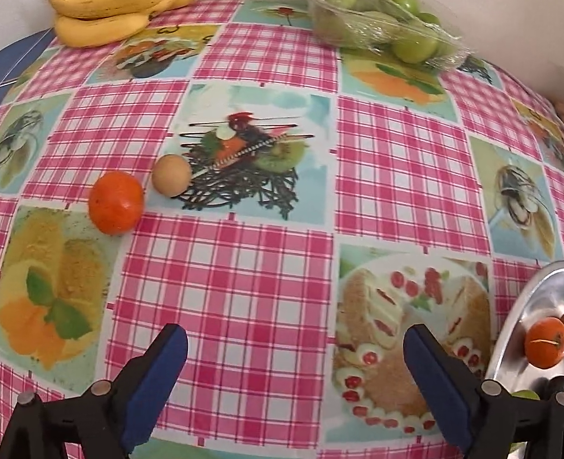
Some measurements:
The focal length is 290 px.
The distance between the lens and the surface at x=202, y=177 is 18 centimeters.
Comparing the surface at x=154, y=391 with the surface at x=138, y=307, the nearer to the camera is the surface at x=154, y=391.
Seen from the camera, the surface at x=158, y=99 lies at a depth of 21 centimeters.
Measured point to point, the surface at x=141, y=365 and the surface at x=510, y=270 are 24 centimeters apart.
